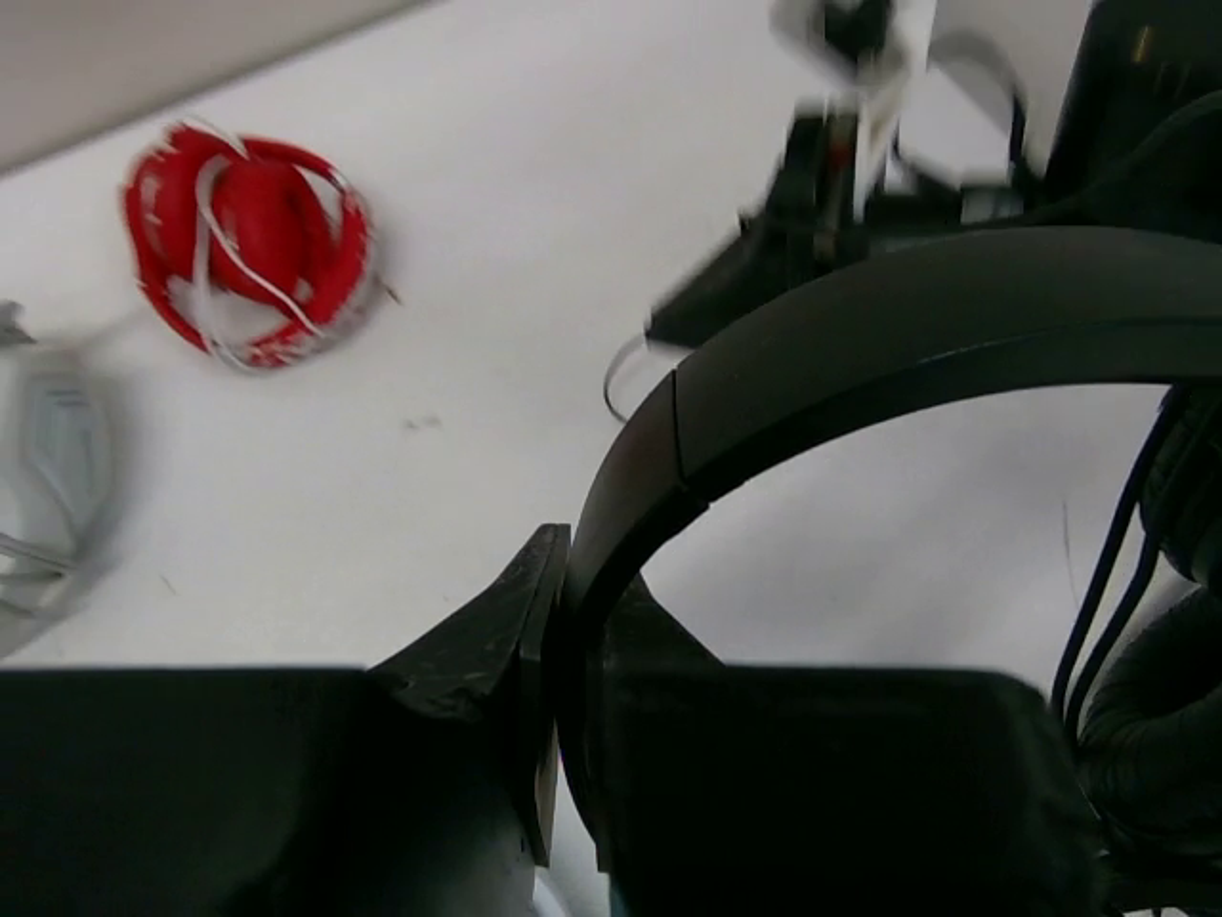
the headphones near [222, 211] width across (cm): 14.3
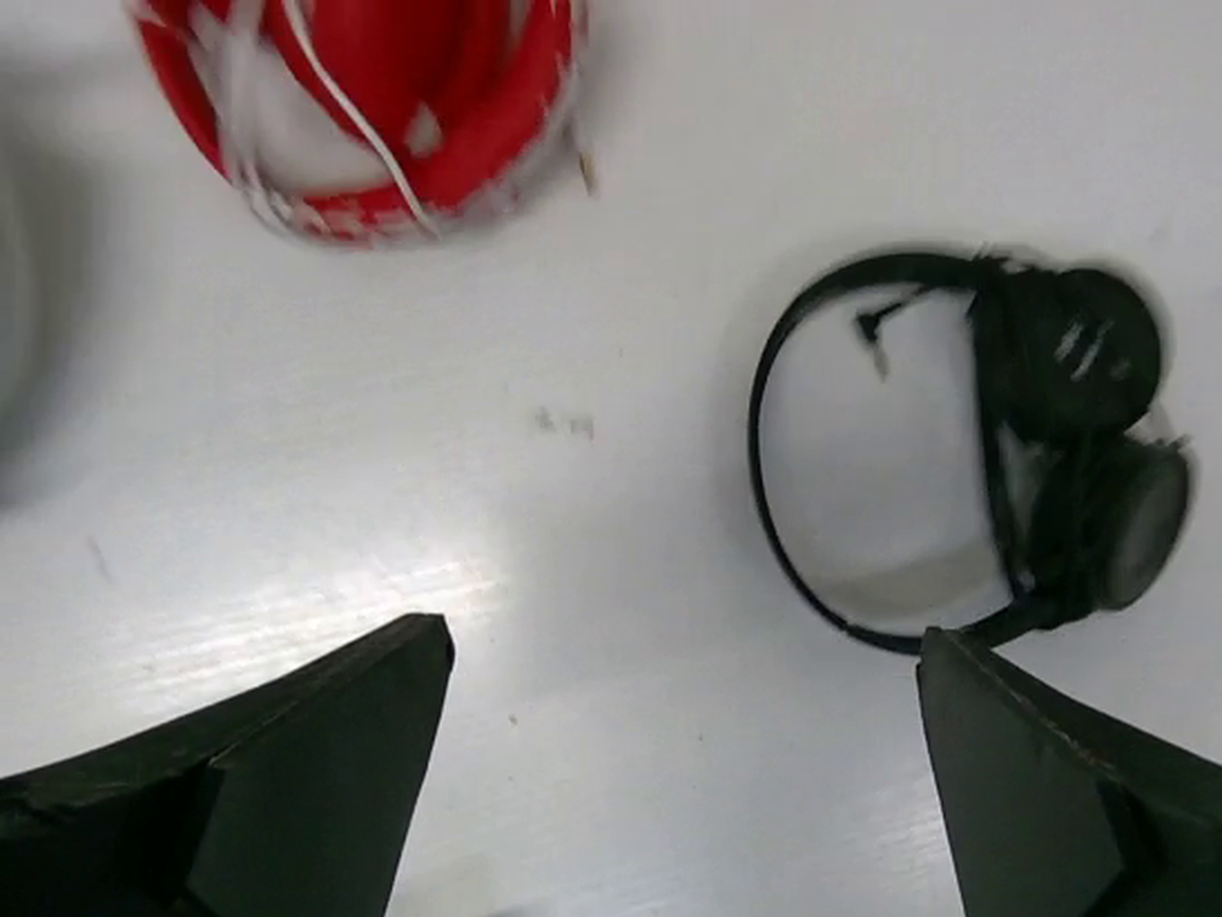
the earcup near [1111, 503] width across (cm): 5.5
